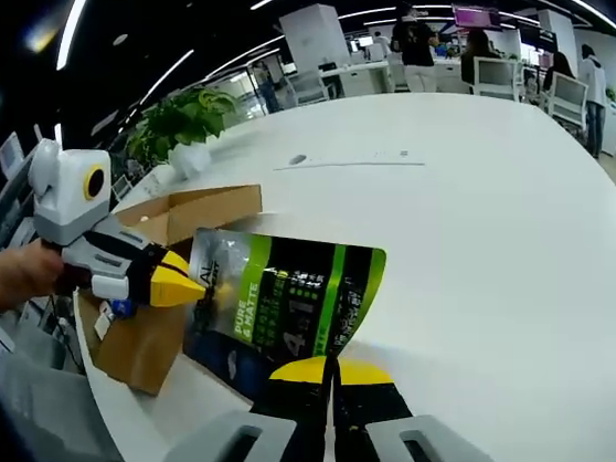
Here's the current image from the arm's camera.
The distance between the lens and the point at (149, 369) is 17.3 centimeters.
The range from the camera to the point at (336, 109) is 73.8 centimeters.
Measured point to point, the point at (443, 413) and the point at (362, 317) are 9.8 centimeters apart.
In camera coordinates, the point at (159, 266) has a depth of 15.6 centimeters.
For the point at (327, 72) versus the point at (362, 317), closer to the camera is the point at (362, 317).
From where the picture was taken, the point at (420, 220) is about 24.0 centimeters away.
